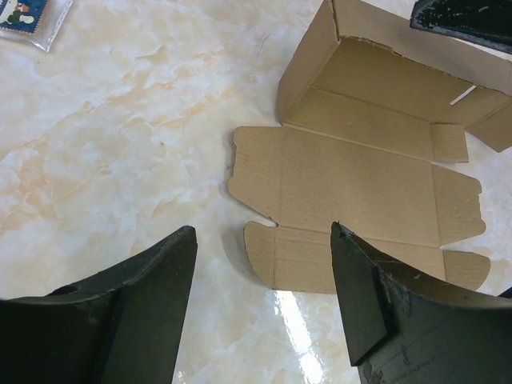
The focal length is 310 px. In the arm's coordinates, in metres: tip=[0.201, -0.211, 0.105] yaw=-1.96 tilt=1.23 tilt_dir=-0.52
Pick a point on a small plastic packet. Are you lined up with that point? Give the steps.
Small plastic packet: at (33, 22)
Where the gripper would land if lowered straight down: (220, 256)
Error right in the image ≈ -0.148 m
Error up in the image ≈ 0.159 m
Image right, in the arm's axes = (cos(yaw), sin(yaw)) = (cos(-1.96), sin(-1.96)) = (-0.379, -0.925)
Image up, in the arm's axes = (-sin(yaw), cos(yaw)) = (0.925, -0.379)
Move = error right × image right + error up × image up = -0.148 × (-0.379, -0.925) + 0.159 × (0.925, -0.379) = (0.203, 0.077) m
Goal = tip + move = (0.201, -0.211) + (0.203, 0.077) = (0.404, -0.134) m
Length of the move = √(0.203² + 0.077²) = 0.217 m
Lined up (within 0.02 m)? 0.217 ≥ 0.02, so no
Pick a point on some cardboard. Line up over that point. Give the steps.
Cardboard: at (378, 104)
Where the gripper would land if lowered straight down: (220, 256)
Error right in the image ≈ 0.154 m
Error up in the image ≈ 0.158 m
Image right, in the arm's axes = (cos(yaw), sin(yaw)) = (cos(-1.96), sin(-1.96)) = (-0.379, -0.925)
Image up, in the arm's axes = (-sin(yaw), cos(yaw)) = (0.925, -0.379)
Move = error right × image right + error up × image up = 0.154 × (-0.379, -0.925) + 0.158 × (0.925, -0.379) = (0.088, -0.202) m
Goal = tip + move = (0.201, -0.211) + (0.088, -0.202) = (0.289, -0.413) m
Length of the move = √(0.088² + (-0.202)²) = 0.220 m
Lined up before moving (within 0.02 m)? 0.220 ≥ 0.02, so no
